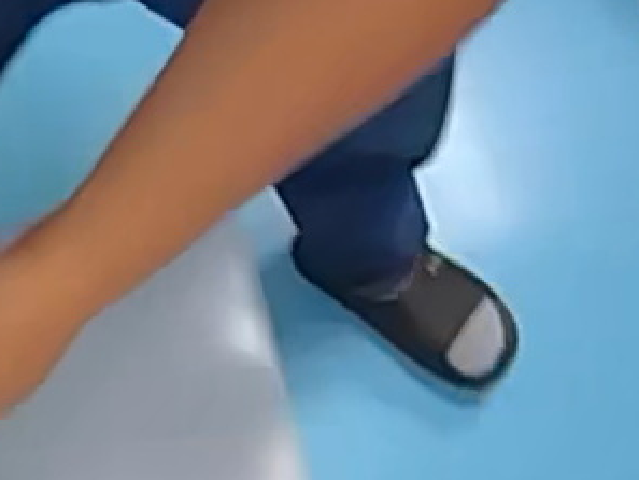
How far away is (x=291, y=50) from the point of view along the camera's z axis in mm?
393

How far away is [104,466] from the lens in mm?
662

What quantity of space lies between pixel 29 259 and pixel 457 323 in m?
0.84

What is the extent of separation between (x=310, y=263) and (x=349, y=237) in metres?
0.06

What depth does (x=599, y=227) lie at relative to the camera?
1.88 m

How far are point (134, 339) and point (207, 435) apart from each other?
0.07 m

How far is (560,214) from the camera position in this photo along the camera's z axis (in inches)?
74.54

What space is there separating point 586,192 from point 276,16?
1549 millimetres

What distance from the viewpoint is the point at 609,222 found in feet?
6.16

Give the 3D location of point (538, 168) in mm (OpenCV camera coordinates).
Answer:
(314, -103, 1918)

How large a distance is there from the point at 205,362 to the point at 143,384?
0.04 m

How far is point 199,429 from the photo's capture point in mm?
671

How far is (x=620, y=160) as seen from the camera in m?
1.90

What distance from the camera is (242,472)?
0.67 metres

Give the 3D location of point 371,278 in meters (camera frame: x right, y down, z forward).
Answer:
(0.049, 0.040, 1.278)

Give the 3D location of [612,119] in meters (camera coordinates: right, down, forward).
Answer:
(0.412, -0.172, 1.907)

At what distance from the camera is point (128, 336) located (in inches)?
26.89
